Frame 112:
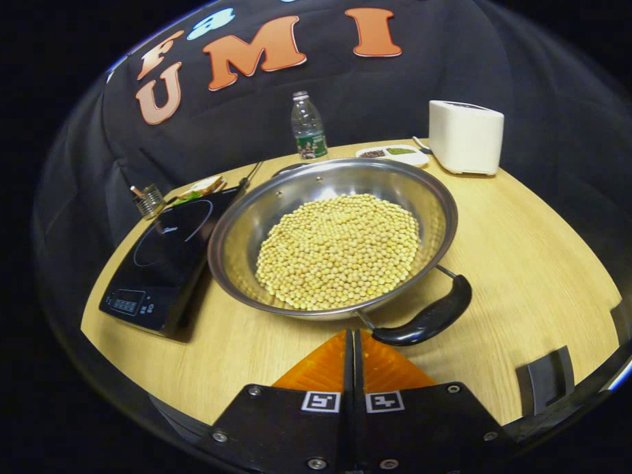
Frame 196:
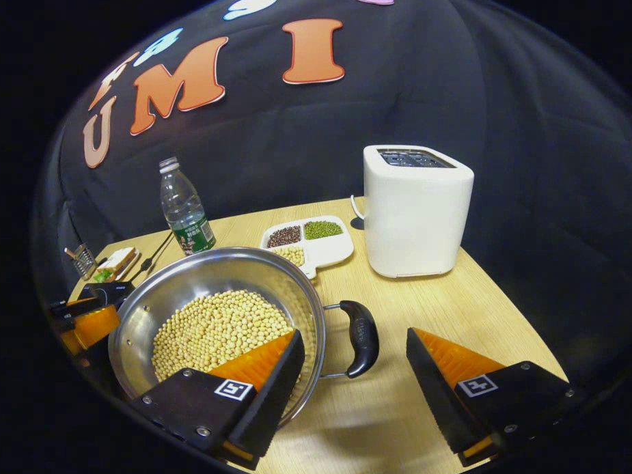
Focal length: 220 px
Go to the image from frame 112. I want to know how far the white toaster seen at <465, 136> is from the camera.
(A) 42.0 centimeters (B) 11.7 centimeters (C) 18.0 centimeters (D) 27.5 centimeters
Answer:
(D)
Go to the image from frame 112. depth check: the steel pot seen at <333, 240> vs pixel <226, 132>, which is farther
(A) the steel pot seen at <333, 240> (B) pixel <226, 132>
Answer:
(B)
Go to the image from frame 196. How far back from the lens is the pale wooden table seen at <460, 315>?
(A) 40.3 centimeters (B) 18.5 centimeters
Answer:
(B)
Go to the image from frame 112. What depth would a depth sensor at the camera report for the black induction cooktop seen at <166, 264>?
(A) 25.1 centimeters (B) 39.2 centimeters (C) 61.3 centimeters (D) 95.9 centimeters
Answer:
(A)
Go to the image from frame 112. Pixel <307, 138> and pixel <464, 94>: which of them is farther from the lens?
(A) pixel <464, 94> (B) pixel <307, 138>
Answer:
(A)
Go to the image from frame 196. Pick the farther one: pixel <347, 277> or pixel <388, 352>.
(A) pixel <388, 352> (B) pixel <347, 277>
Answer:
(B)
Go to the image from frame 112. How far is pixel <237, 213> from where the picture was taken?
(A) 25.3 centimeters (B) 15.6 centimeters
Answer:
(A)
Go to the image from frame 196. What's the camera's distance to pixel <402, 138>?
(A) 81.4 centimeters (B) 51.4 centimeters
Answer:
(B)
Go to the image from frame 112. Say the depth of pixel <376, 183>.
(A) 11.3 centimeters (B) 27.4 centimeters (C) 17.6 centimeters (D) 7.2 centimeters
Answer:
(B)
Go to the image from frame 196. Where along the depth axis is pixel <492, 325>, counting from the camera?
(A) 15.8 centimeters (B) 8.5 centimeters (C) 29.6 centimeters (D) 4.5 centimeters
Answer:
(A)
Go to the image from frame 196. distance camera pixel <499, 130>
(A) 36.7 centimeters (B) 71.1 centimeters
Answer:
(A)
